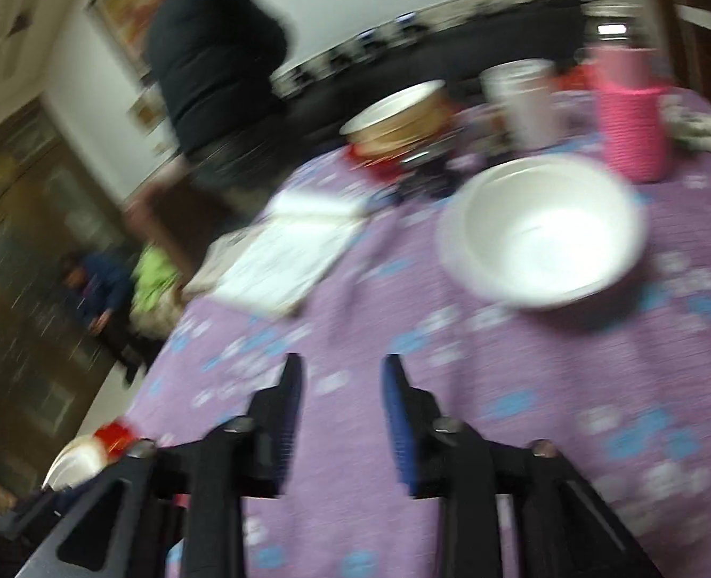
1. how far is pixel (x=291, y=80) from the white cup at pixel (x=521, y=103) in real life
58.4 inches
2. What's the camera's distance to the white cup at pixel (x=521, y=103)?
12.1 inches
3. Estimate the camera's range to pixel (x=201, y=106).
26.8 inches
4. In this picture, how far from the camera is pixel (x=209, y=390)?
12.7 inches
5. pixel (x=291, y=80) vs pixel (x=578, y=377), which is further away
pixel (x=291, y=80)
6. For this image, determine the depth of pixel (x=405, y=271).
12.2 inches
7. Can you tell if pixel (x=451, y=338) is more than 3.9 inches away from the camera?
yes
